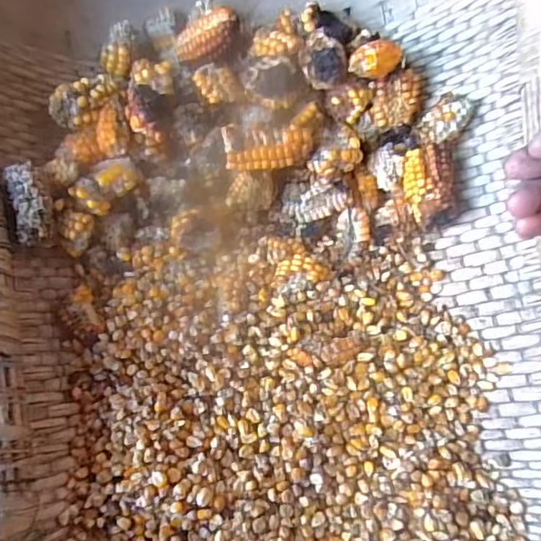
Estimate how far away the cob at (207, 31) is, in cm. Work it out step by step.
Endpoints: (175, 55), (238, 17)
Physical span ≈ 5.3 cm
Span in pixels = √((238 − 175)² + (55 − 17)²) = 74 px
Focal length ≈ 530 px
Depth = focal length × physical span / span in pixels = 530 × 5.3 / 74 = 38.0 cm
